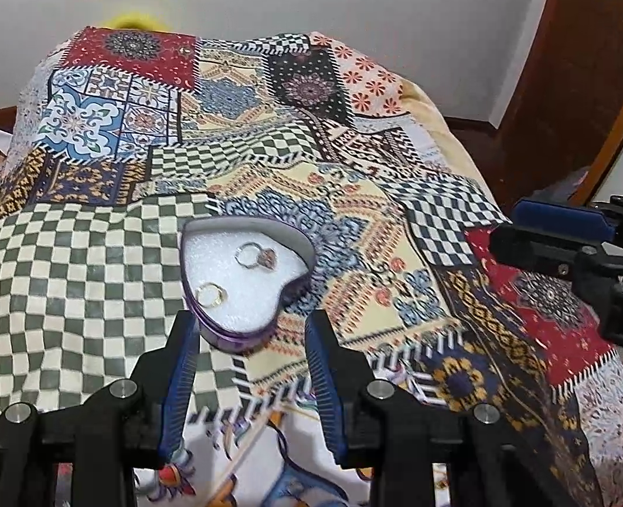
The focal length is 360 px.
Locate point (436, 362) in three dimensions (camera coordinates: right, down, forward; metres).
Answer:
(0.088, 0.075, 0.232)

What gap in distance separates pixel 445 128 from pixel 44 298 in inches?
27.94

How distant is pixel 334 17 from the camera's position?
127.5 cm

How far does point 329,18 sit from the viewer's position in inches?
49.98

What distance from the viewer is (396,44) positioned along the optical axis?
4.800 ft

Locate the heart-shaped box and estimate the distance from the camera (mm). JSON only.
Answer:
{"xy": [246, 275], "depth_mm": 252}

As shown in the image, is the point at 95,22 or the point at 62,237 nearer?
the point at 62,237

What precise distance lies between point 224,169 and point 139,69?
0.30 m

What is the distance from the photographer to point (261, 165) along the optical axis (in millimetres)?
365

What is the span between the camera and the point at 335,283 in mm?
267

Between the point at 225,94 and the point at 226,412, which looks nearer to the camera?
the point at 226,412

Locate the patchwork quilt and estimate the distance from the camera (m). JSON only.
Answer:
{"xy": [65, 286], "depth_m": 0.216}

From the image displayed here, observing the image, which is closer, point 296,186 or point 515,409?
point 515,409

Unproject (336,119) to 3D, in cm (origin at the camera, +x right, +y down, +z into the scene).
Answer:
(4.9, -23.4, 60.6)

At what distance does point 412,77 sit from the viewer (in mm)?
1645

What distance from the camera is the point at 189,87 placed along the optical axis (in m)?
0.54

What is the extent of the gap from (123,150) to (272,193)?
21.6cm

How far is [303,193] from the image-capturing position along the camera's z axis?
13.90 inches

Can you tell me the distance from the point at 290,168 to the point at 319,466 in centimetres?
29.5
